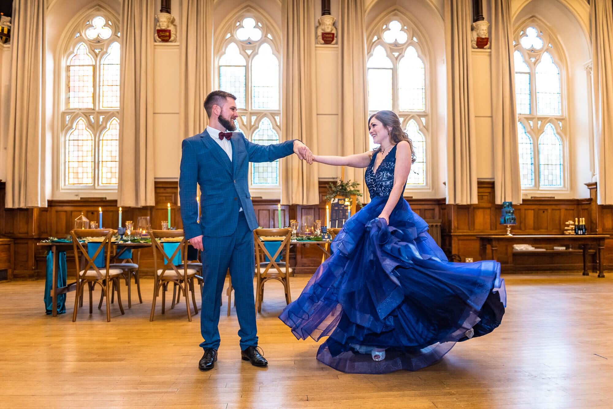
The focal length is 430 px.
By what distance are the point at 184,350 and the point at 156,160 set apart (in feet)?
18.5

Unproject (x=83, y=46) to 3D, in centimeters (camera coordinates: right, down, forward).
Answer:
(-465, -329, 891)

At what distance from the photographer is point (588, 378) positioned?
254 centimetres

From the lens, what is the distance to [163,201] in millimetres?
8133

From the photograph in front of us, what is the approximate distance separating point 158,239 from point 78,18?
6.67 metres

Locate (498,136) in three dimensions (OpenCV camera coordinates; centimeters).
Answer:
(376, -133, 838)

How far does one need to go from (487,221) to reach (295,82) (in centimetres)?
465

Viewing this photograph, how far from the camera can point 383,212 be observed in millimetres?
2748

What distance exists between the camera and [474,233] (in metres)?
8.32

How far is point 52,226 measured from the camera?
8.20 metres

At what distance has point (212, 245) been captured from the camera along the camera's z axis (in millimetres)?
2766

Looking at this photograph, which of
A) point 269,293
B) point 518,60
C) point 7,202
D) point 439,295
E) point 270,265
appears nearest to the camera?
point 439,295

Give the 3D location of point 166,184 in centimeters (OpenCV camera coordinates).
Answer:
(-266, -38, 815)

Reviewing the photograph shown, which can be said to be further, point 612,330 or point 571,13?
point 571,13

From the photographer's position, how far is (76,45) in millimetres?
8914

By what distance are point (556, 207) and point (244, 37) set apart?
7.43 meters

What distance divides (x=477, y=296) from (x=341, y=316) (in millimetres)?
842

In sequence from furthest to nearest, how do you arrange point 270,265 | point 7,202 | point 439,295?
point 7,202
point 270,265
point 439,295

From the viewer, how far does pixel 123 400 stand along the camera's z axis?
226cm

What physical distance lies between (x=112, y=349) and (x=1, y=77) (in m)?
7.32

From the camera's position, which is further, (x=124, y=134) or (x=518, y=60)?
(x=518, y=60)

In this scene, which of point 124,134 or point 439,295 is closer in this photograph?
point 439,295

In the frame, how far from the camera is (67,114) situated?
29.0 feet
